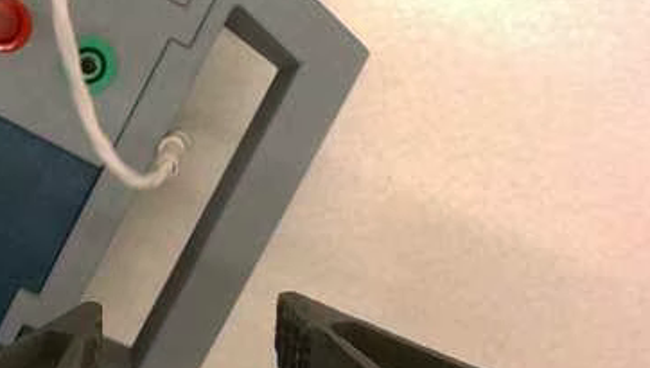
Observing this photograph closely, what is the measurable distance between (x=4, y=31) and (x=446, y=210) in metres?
0.18

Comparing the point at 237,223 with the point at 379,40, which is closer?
the point at 237,223

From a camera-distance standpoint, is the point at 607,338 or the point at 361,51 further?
the point at 607,338

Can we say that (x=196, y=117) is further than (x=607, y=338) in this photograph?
No

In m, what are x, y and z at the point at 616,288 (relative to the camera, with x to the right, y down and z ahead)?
(0.108, 0.040, 0.323)

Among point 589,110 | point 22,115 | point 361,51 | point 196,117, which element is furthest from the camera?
point 589,110

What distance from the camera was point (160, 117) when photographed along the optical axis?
19.0 centimetres

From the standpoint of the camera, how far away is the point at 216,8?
0.19 meters

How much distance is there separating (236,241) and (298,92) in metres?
0.04

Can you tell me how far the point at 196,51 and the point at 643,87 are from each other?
193 mm

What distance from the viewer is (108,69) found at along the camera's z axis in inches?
7.23

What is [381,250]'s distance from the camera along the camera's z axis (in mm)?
300

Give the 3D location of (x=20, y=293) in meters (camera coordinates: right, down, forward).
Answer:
(-0.078, 0.028, 0.185)

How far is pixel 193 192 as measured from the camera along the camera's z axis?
0.924 feet

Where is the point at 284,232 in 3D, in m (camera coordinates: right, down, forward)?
(-0.016, 0.018, 0.290)

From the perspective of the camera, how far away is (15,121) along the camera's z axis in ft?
0.59

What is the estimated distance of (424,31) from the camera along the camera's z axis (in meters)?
0.29

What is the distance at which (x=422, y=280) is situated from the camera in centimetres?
30.5

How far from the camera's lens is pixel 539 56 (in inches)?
12.04

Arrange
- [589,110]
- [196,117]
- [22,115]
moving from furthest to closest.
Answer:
[589,110] > [196,117] > [22,115]

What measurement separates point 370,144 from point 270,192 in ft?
0.33

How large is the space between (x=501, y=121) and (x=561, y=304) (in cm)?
7.5

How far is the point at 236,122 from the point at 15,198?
0.11m
